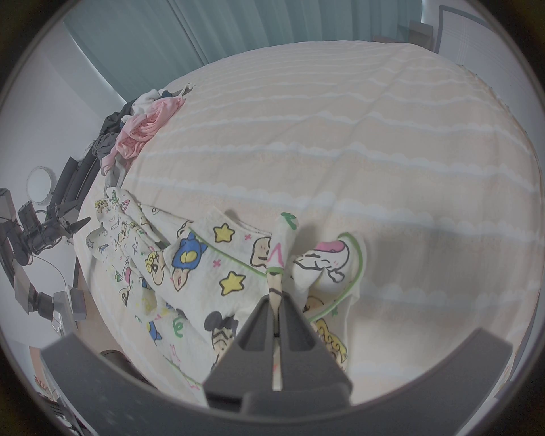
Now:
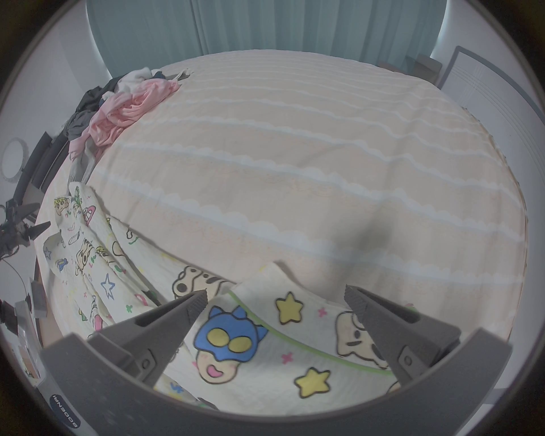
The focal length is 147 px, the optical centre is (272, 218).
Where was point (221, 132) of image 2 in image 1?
[214, 132]
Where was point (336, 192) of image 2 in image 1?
[295, 156]
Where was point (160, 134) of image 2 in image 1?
[173, 141]
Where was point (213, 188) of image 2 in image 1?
[207, 171]
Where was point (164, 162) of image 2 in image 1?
[177, 161]
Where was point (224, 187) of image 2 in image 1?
[215, 168]
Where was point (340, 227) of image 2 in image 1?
[295, 181]
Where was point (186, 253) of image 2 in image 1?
[189, 214]
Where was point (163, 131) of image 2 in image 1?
[175, 139]
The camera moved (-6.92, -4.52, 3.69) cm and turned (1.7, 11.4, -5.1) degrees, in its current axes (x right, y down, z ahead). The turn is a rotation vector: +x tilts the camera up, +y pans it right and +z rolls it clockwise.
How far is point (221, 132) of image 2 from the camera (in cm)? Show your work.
Match in image 1: (214, 132)
Lens distortion: too large to triangulate
Depth ~ 19.5 cm
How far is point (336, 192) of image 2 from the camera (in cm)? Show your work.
Match in image 1: (295, 156)
Lens distortion: small
With the camera's turn undone = (295, 156) rotated by (-1.7, -11.4, 5.1) degrees = (271, 163)
Disparity in x = 271 - 336 = -65 px
Pixels from centre = 271 - 272 = -1 px
Depth = (focal length * move right - pixels from centre * move ahead) / disparity = (147 * (-6.92) - (-1) * 3.69) / (-65) = (-1017.24 - (-3.69)) / (-65) = -1013.55 / (-65) = 15.6 cm
